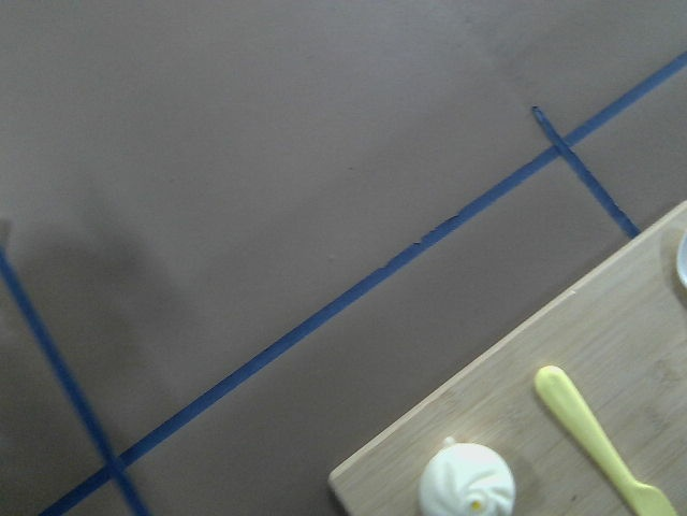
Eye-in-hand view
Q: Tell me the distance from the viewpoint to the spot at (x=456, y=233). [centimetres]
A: Maybe 39.1 cm.
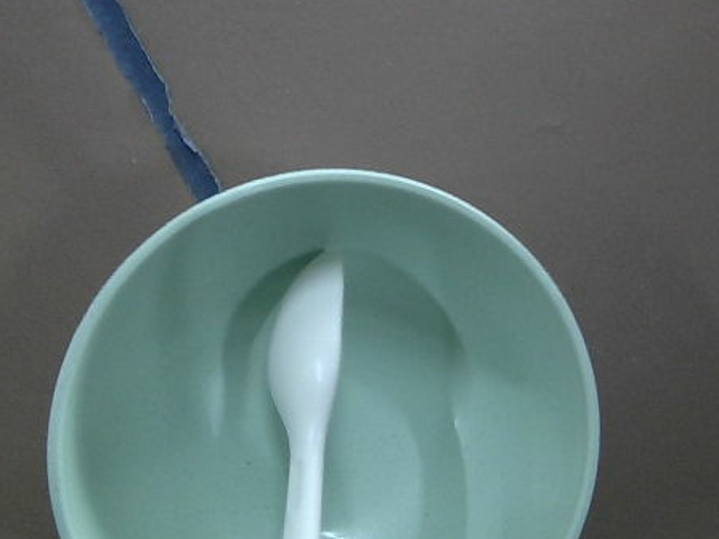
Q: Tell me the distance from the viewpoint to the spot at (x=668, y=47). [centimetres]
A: Maybe 25.0 cm.
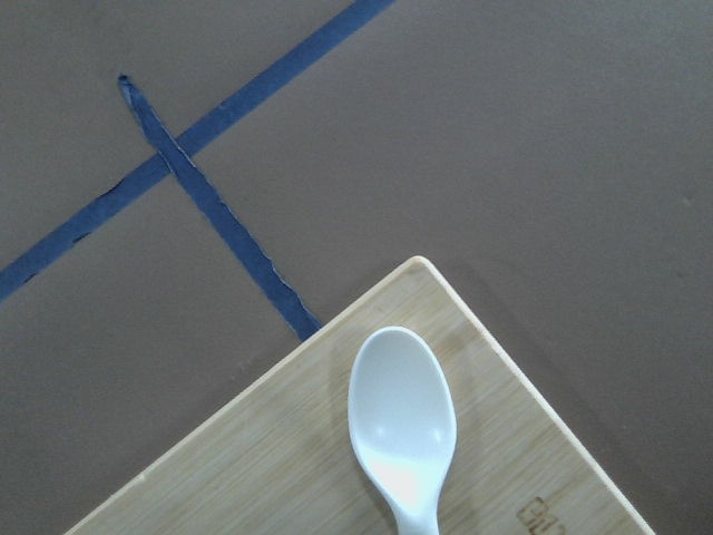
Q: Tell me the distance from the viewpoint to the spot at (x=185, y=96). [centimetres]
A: Maybe 20.7 cm.
